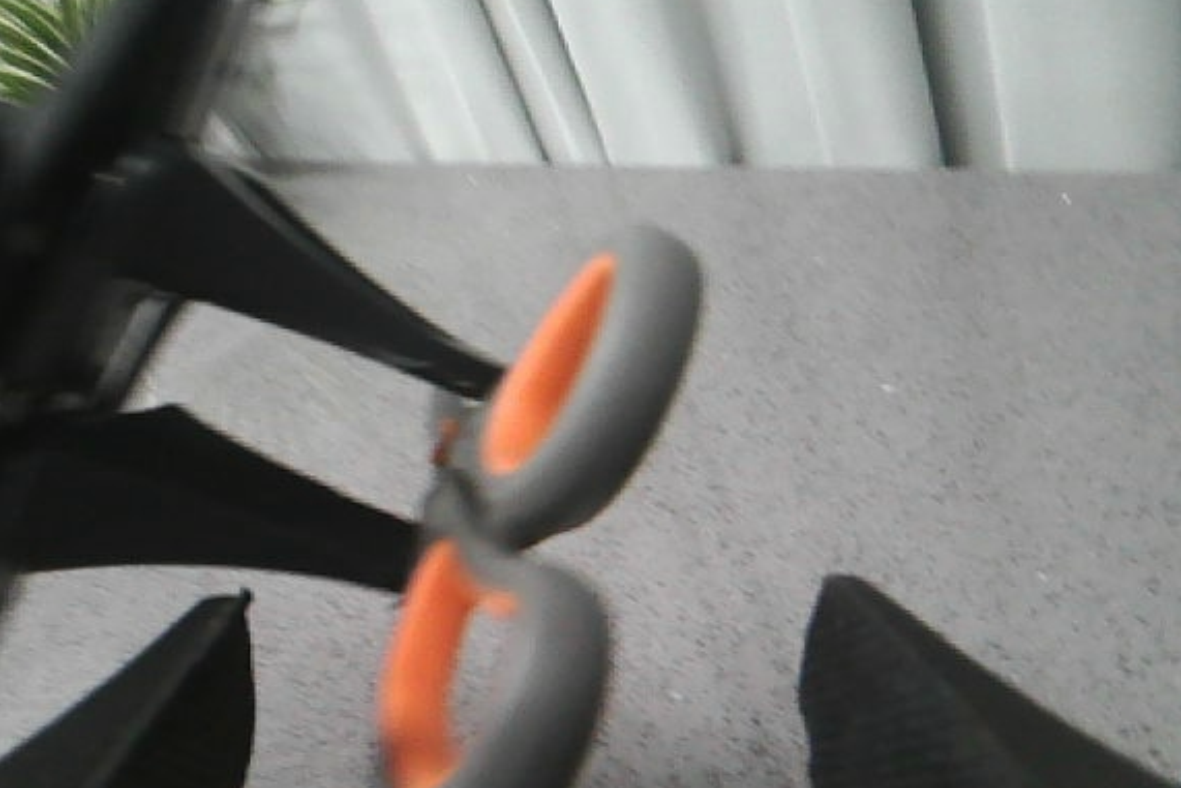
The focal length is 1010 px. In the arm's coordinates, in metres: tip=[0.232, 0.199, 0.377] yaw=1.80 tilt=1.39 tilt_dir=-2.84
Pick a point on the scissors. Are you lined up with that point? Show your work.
Scissors: pixel (536, 458)
Spot straight below the gripper: (539, 658)
Gap right in the picture ≈ 0.004 m
Gap up in the picture ≈ 0.027 m
Picture right, in the arm's axes = (cos(yaw), sin(yaw)) = (cos(1.80), sin(1.80)) = (-0.227, 0.974)
Picture up, in the arm's axes = (-sin(yaw), cos(yaw)) = (-0.974, -0.227)
Move = gap right * picture right + gap up * picture up = 0.004 * (-0.227, 0.974) + 0.027 * (-0.974, -0.227) = (-0.027, -0.002) m
Target = tip + move = (0.232, 0.199) + (-0.027, -0.002) = (0.205, 0.197) m
Distance to move = sqrt((-0.027)^2 + (-0.002)^2) = 0.027 m
Lined up (within 0.02 m)? 0.027 >= 0.02, so no
